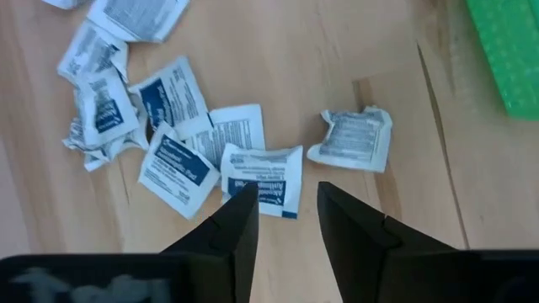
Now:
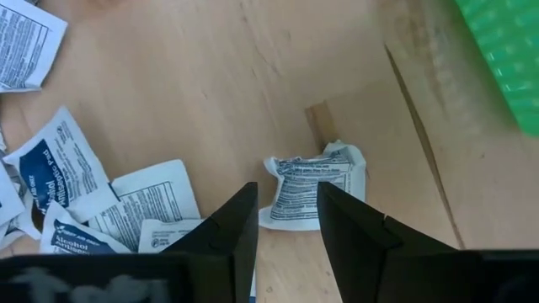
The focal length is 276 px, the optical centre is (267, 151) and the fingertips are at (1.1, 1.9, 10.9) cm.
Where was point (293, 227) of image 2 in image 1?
[334, 163]
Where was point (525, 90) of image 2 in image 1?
[512, 82]
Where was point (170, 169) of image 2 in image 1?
[250, 110]
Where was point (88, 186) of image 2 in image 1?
[191, 113]
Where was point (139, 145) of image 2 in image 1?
[227, 91]
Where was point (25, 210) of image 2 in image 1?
[139, 127]
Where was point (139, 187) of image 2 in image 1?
[226, 119]
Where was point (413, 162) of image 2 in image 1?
[426, 130]
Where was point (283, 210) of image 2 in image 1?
[329, 149]
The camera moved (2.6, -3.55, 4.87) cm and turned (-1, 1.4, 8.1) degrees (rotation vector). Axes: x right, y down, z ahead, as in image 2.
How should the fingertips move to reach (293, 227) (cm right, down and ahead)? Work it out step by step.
In image 1: (334, 163)
Lens distortion: small
With the camera's turn undone = (334, 163) rotated by (1, -1.4, -8.1) degrees = (328, 149)
Shift in y = 149 - 227 = -78 px
Pixels from centre = 149 - 151 = -2 px
Depth = (focal length · move down - pixels from centre · move ahead) / shift = (276 · (-3.55) - (-2) · 4.87) / (-78) = (-979.8 - (-9.74)) / (-78) = -970.06 / (-78) = 12.4 cm
Right of the camera = (x - centre x) · depth / focal length = (293 - 267) · 12.4 / 276 = 1.2 cm
Down from the camera = (y - centre y) · depth / focal length = (227 - 151) · 12.4 / 276 = 3.4 cm
From the fingertips = (right, down, depth) - fingertips = (1.2, 3.4, 12.4) - (1.1, 1.9, 10.9) = (0.1, 1.5, 1.5) cm
Between the fingers? no
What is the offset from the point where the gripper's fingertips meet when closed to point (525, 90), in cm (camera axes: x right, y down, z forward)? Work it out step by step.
In image 1: (512, 82)
Lens distortion: small
With the camera's turn undone = (512, 82) rotated by (1, -1.4, -8.1) degrees = (489, 45)
Shift in y = 45 - 90 = -45 px
Pixels from centre = 45 - 151 = -106 px
Depth = (focal length · move down - pixels from centre · move ahead) / shift = (276 · (-3.55) - (-106) · 4.87) / (-45) = (-979.8 - (-516.22)) / (-45) = -463.58 / (-45) = 10.3 cm
Right of the camera ≈ 9.8 cm
Down from the camera ≈ -2.3 cm
From the fingertips = (right, down, depth) - fingertips = (9.8, -2.3, 10.3) - (1.1, 1.9, 10.9) = (8.7, -4.2, -0.6) cm
Between the fingers? no
